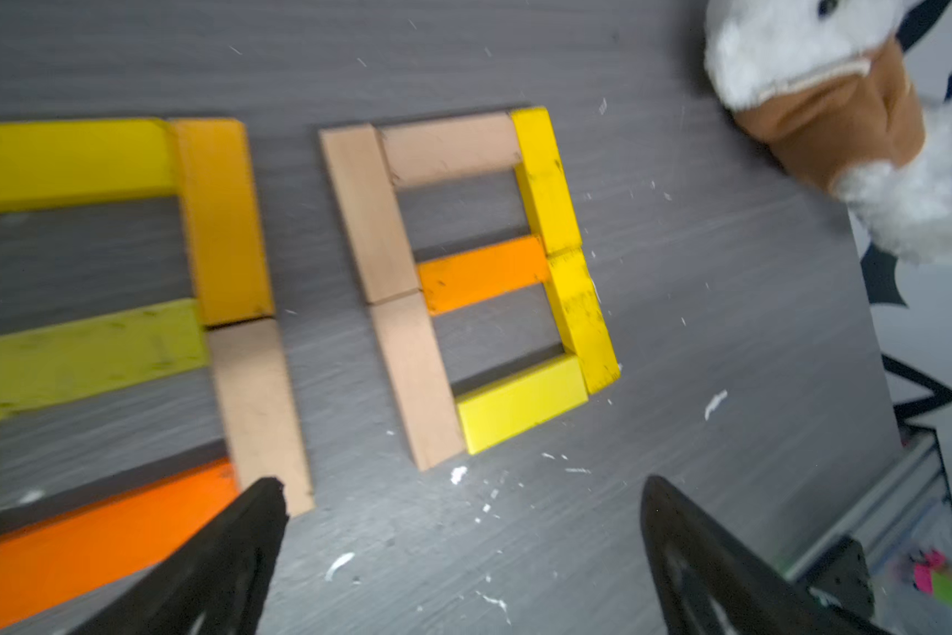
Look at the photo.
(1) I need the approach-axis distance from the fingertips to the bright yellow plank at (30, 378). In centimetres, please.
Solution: 5.3 cm more.
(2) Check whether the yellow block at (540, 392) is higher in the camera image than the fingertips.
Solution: Yes.
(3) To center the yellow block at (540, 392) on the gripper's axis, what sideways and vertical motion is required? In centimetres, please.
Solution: Go 5.6 cm right and 7.0 cm down.
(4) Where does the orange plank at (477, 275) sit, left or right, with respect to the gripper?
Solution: Easy: right.
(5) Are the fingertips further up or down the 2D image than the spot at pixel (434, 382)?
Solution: The fingertips are further down in the 2D image.
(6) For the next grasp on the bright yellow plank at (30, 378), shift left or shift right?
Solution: Left, I think.
